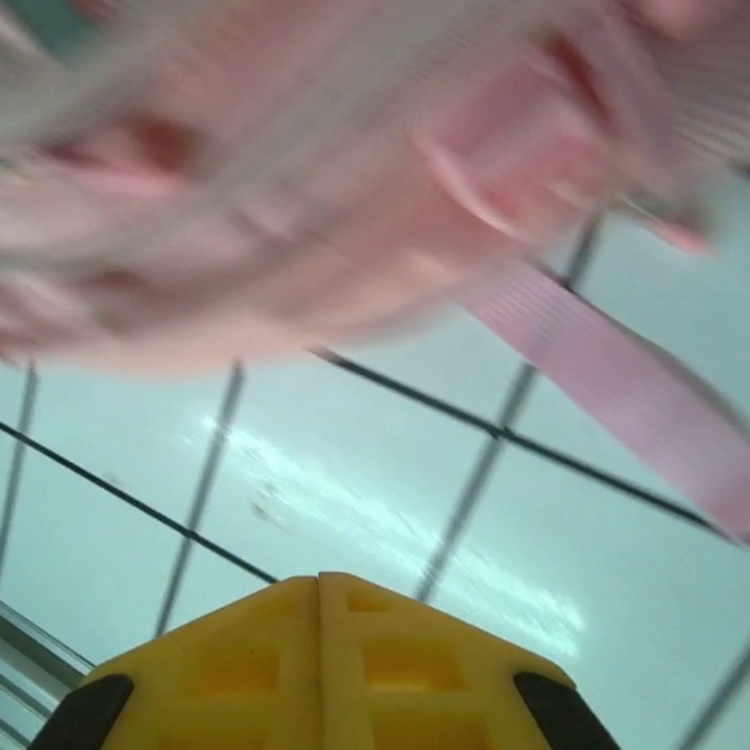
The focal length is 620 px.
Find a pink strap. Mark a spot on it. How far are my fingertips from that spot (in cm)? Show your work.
Where the fingertips would meet: at (317, 609), depth ≈ 9.3 cm
Pink strap: at (650, 405), depth ≈ 19.3 cm
Forward = object depth - fingertip depth = 19.3 - 9.3 = 10.0 cm
Right of the fingertips ≈ 10.7 cm
Down from the fingertips ≈ -2.7 cm
Distance = √(forward² + right² + down²) = √(10.0² + 10.7² + (-2.7)²) = 14.9 cm
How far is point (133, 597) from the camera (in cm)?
29.2
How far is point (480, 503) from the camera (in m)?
0.220
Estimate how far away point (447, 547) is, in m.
0.228
